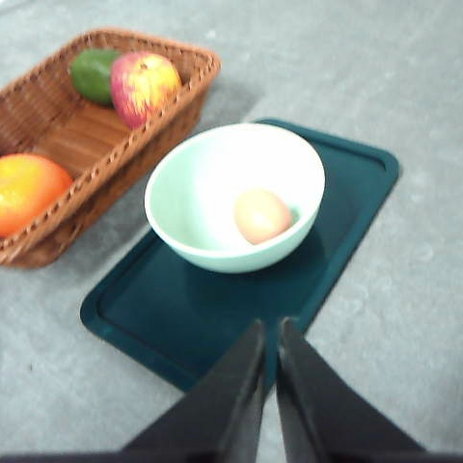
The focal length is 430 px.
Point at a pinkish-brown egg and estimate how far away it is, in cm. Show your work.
Location: (261, 215)
Endpoints: (237, 225), (283, 202)
Apparent span = √((283 - 237)² + (225 - 202)²) = 51 px
Real span ≈ 4.1 cm
Distance = focal length × real span / apparent span = 430 × 4.1 / 51 = 34.6 cm
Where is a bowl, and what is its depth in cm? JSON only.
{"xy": [193, 202], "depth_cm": 35.9}
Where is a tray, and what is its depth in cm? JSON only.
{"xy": [193, 318], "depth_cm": 32.4}
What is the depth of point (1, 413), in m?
0.300
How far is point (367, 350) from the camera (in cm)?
29.8
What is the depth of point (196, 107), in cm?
44.8
